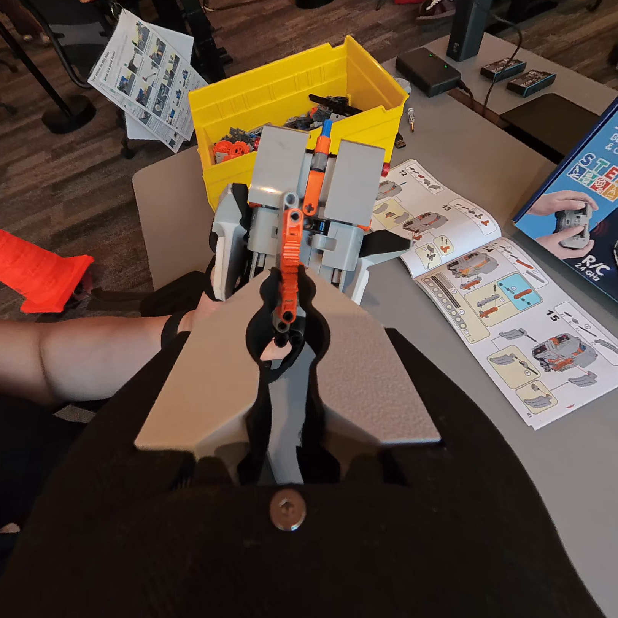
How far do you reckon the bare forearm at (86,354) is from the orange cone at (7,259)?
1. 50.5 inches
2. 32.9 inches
1.
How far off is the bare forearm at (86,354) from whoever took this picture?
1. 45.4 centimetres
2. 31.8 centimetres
2.
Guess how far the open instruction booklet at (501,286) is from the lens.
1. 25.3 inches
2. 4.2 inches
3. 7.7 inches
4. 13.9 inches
4.
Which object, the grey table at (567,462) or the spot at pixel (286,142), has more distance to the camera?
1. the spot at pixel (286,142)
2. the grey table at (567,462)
2.
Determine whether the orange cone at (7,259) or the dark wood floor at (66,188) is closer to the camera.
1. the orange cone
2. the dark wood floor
1.
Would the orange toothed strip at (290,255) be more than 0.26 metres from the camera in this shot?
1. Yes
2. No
2.
